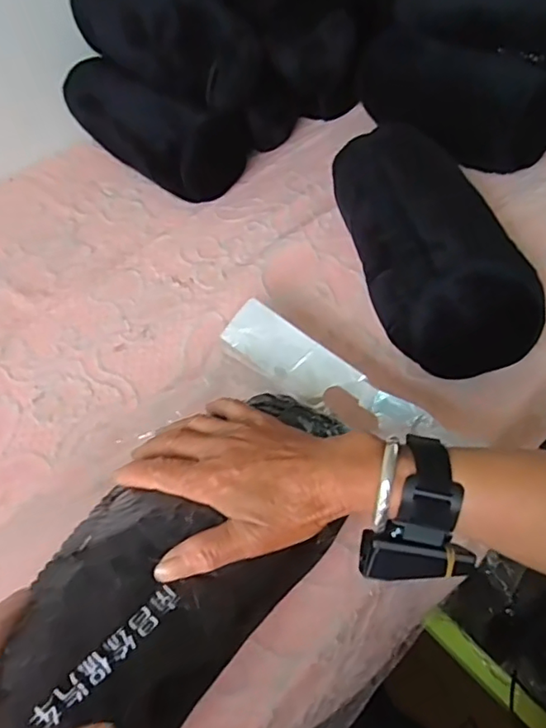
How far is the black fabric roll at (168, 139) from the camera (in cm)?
81.0
